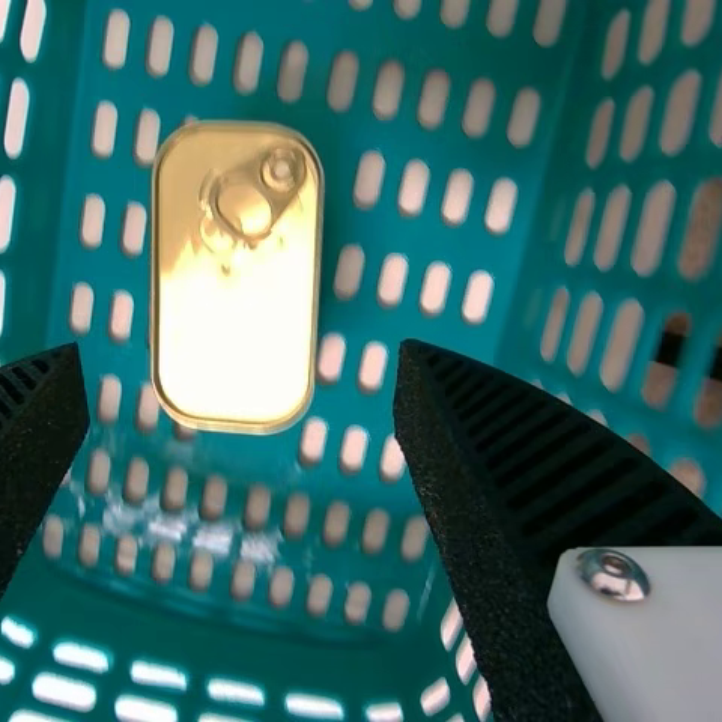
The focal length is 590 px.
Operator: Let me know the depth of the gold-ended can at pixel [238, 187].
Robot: 0.199 m
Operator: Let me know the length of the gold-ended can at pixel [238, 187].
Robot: 0.107 m
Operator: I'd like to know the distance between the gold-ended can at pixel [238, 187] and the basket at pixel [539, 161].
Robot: 0.121 m
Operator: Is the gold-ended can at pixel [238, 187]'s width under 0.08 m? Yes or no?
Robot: Yes
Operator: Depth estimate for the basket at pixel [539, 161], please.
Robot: 0.229 m
